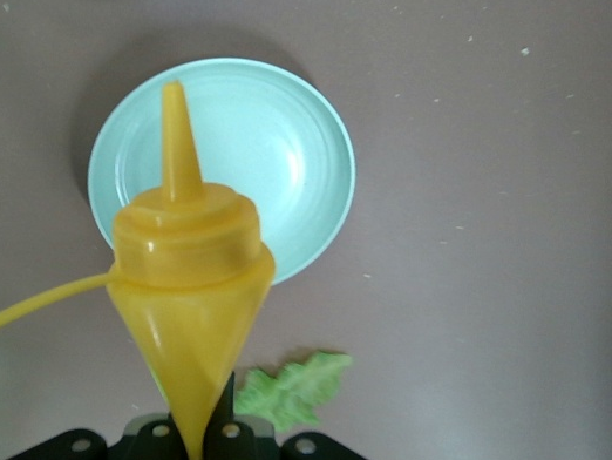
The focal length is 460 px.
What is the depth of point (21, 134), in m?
0.325
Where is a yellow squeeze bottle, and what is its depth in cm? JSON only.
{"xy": [191, 274], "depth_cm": 10.0}
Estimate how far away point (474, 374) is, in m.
0.545
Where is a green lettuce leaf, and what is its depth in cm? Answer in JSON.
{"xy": [285, 399], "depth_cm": 51.2}
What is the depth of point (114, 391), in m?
0.492
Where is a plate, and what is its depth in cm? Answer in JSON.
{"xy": [272, 139], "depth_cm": 34.1}
